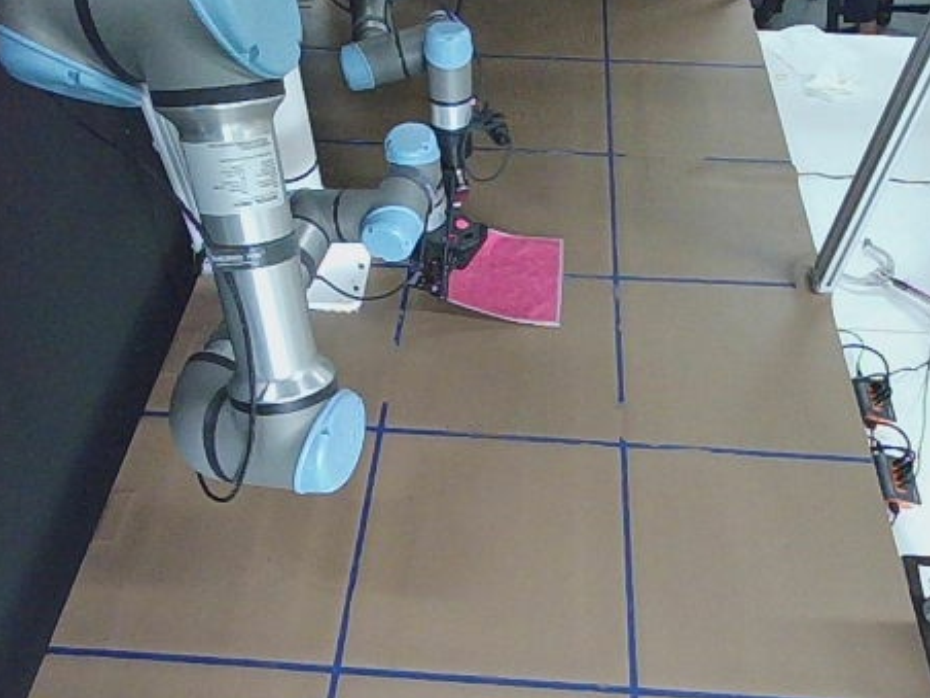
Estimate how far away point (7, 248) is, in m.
1.011
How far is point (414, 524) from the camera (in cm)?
115.2
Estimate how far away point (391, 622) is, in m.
1.059
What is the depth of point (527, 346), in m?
1.361
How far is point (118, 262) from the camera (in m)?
1.328
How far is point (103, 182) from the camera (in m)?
1.255
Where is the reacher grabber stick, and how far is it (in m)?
(885, 274), 1.594 m
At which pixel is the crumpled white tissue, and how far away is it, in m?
(826, 85), 2.038 m
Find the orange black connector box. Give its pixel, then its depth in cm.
(873, 394), 137.8 cm
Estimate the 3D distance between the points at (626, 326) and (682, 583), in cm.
51.8
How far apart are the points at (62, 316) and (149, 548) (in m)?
0.385
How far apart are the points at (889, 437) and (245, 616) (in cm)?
113.7
